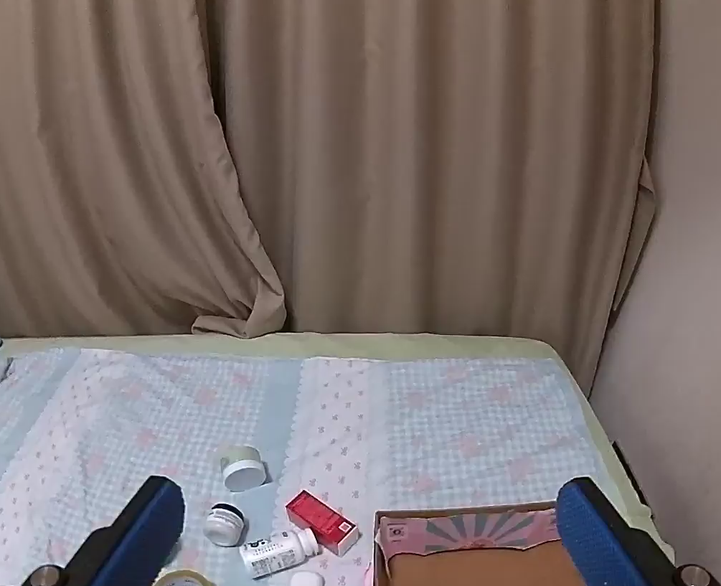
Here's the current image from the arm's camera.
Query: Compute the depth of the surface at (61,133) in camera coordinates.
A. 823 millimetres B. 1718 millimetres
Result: A
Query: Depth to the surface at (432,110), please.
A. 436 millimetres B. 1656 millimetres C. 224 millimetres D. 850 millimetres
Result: D
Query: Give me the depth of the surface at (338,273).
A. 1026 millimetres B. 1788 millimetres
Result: A
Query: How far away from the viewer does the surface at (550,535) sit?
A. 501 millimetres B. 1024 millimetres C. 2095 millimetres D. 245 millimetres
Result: A
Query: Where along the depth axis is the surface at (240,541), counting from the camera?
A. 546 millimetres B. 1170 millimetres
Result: A
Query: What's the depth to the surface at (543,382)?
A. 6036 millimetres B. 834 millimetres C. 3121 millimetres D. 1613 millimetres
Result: B
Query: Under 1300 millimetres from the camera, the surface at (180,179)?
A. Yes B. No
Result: A
